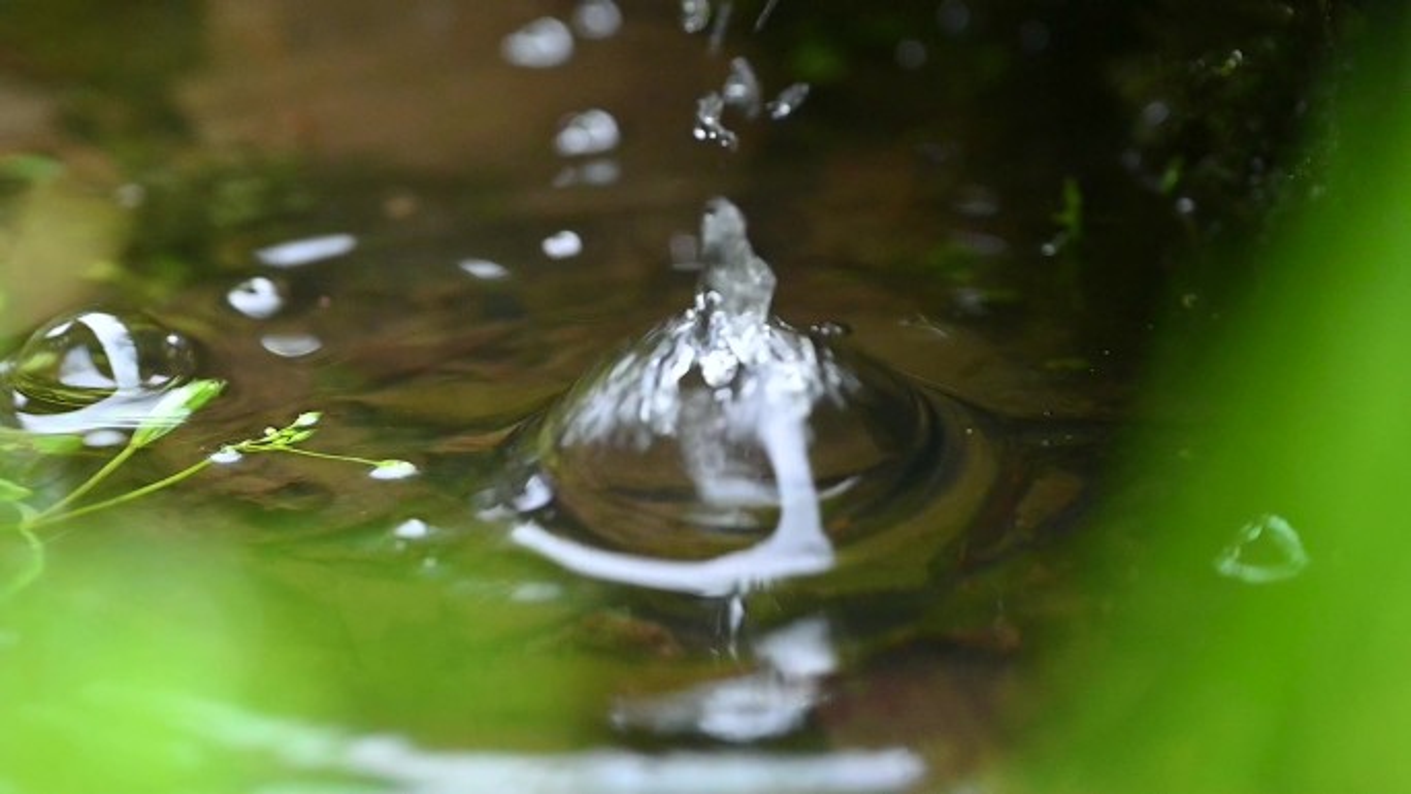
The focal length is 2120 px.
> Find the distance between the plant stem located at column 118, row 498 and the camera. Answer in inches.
9
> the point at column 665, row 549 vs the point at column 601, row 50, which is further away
point at column 601, row 50
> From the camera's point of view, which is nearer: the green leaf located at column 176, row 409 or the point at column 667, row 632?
point at column 667, row 632
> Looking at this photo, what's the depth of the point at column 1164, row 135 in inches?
11
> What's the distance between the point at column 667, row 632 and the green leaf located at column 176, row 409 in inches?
3
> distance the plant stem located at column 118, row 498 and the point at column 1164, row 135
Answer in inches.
6
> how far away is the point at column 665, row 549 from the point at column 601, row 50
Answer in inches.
5
